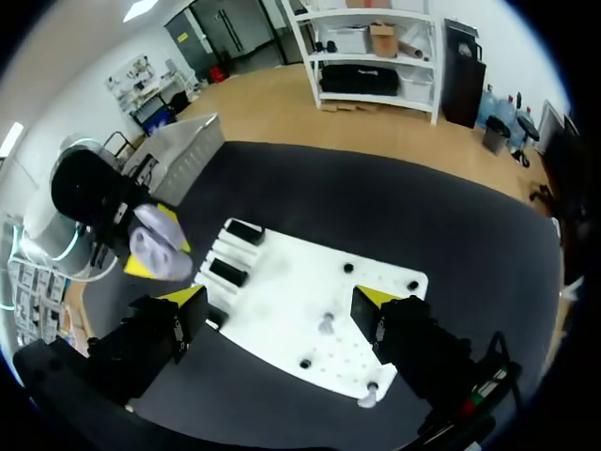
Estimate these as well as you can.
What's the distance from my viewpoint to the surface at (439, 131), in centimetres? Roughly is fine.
120 centimeters
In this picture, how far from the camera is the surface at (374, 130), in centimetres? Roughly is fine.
139 centimeters
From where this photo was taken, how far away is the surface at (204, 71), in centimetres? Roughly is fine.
325 centimeters
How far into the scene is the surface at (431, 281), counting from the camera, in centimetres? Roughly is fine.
18 centimeters
